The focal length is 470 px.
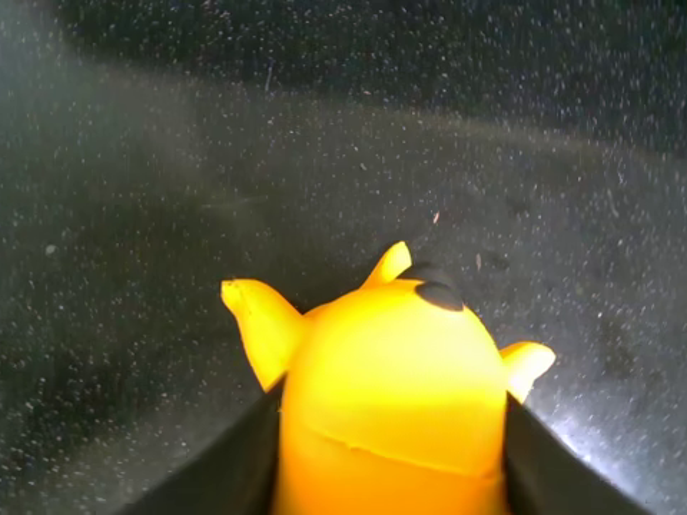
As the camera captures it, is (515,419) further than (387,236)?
No

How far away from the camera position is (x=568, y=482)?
2.37 inches

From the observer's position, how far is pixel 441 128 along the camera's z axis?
0.690 feet

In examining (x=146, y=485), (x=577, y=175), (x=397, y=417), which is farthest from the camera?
(x=577, y=175)

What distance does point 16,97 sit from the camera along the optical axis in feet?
0.693

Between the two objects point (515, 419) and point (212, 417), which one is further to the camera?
point (212, 417)

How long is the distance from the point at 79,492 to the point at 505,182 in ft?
0.717

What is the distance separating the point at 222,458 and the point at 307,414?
1.5cm

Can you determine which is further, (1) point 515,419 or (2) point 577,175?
(2) point 577,175

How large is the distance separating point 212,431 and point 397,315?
0.137 meters

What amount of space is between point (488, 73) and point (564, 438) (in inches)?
6.52

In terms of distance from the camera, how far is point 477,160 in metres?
0.208

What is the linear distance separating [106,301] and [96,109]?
86 mm

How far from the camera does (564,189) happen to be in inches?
8.10

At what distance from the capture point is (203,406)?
0.623 ft

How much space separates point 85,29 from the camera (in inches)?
8.53

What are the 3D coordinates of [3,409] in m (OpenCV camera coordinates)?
(-0.136, 0.061, 0.190)

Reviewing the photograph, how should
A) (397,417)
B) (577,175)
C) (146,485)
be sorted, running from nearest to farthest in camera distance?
(397,417), (146,485), (577,175)

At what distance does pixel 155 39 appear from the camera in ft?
0.710

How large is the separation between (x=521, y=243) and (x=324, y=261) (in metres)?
0.087

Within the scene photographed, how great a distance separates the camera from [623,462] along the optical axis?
0.618 ft

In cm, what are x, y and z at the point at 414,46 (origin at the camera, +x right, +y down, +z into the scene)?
(3.3, -9.9, 21.6)

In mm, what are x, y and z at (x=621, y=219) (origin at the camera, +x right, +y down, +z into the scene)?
(126, -17, 204)
